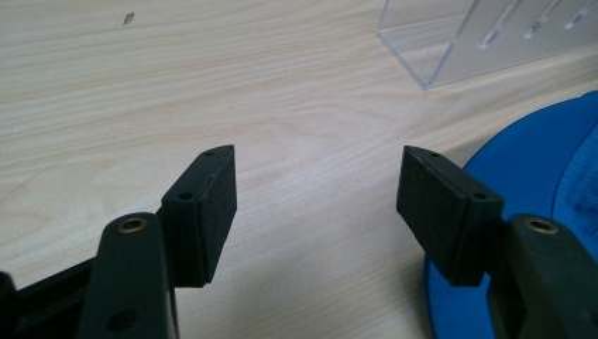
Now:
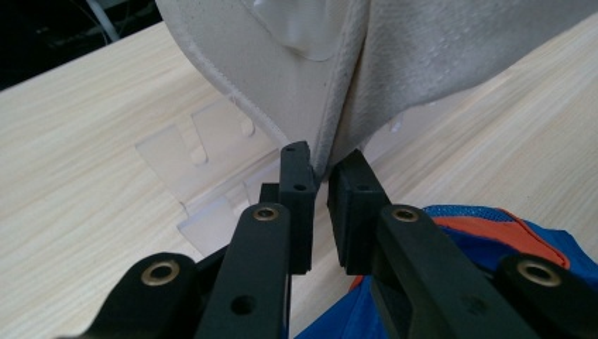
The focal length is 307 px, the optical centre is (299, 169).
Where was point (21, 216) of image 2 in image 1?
out of view
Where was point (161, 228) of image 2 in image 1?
[354, 42]
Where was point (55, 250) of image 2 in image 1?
[252, 30]
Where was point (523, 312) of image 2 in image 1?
on the gripper
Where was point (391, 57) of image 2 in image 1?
out of view
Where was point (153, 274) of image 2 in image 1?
on the gripper
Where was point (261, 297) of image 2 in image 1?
on the gripper
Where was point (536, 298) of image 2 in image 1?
on the gripper
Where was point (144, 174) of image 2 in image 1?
[330, 0]
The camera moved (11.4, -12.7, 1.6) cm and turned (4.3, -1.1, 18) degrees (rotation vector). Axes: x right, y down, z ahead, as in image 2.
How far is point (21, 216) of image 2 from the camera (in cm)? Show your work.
Same point in image 1: out of view, so can't triangulate
Estimated depth: about 23.5 cm
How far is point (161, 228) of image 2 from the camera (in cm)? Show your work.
Same point in image 1: (354, 42)
Lens distortion: small
Without the rotation = (354, 42) rotated by (-4.3, 1.1, -18) degrees = (321, 56)
Disparity in y = 56 - 228 = -172 px
Pixels from centre = 56 - 169 = -113 px
Depth = (focal length * move down - pixels from centre * move ahead) / disparity = (307 * (-12.7) - (-113) * 1.6) / (-172) = (-3898.9 - (-180.8)) / (-172) = -3718.1 / (-172) = 21.6 cm
